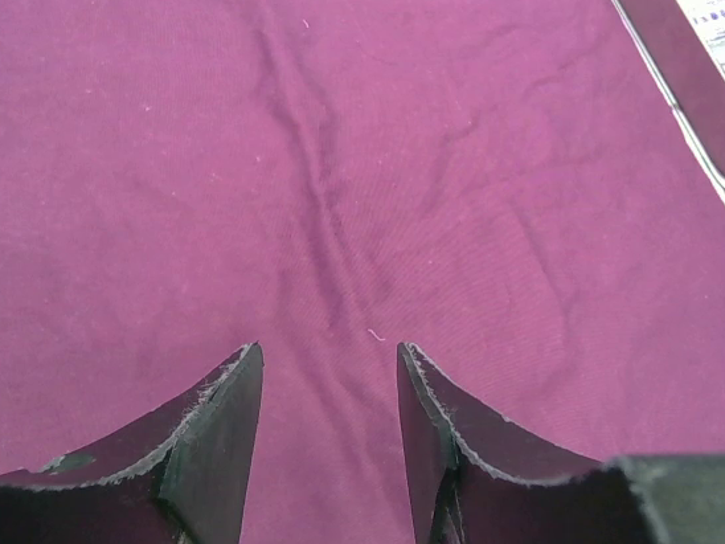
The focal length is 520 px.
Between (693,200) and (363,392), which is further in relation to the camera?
(693,200)

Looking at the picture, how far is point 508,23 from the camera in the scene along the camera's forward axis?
0.374 meters

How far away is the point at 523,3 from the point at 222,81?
24.3cm

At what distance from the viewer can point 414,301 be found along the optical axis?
28.2 cm

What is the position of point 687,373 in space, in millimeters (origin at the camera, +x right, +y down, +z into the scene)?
(204, 64, 322)

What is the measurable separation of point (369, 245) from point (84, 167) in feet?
0.492

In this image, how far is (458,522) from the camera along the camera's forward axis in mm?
71

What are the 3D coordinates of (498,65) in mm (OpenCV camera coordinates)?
(95, -144, 358)

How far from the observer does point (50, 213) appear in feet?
0.788

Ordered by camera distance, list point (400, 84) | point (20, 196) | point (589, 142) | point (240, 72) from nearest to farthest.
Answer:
point (20, 196), point (240, 72), point (400, 84), point (589, 142)

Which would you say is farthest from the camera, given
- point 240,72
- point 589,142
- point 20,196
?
point 589,142

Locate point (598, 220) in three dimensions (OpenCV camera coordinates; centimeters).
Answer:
(15.6, -3.4, 34.0)

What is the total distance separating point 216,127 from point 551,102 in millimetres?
232

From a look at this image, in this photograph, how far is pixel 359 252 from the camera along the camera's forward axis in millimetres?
280

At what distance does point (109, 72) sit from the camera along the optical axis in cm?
27.0

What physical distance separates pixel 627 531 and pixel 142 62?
30.9 cm

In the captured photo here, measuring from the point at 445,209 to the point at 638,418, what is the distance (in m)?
0.167

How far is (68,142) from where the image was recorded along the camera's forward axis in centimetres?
25.3

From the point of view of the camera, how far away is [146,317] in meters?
0.239

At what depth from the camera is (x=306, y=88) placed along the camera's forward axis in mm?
303

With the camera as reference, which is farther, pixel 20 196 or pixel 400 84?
pixel 400 84

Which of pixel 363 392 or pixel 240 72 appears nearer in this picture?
pixel 363 392

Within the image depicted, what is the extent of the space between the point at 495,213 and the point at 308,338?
14.1 centimetres
